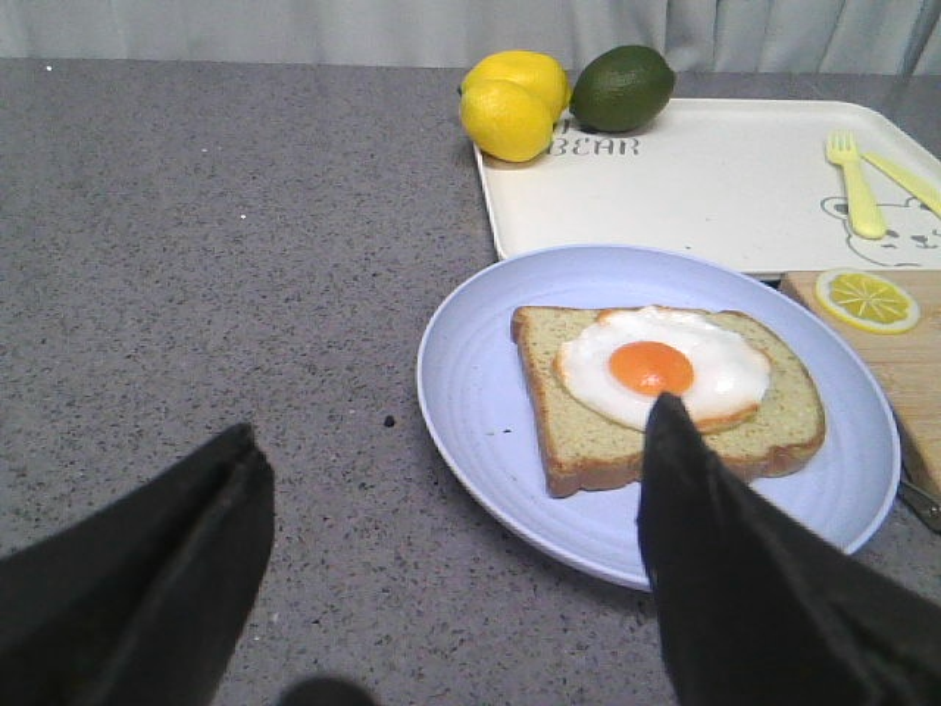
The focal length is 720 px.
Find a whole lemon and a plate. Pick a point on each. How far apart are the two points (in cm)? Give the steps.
Whole lemon: at (505, 118), depth ≈ 53.2 cm
Plate: at (727, 183), depth ≈ 56.6 cm
Difference across the image ≈ 18.0 cm
Depth difference = 56.6 - 53.2 = 3.4 cm
Total distance = sqrt(difference across the image^2 + depth difference^2) = sqrt(18.0^2 + 3.4^2) = 18.3 cm
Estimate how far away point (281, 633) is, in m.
0.276
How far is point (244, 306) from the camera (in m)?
0.423
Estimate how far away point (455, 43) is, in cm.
71.7
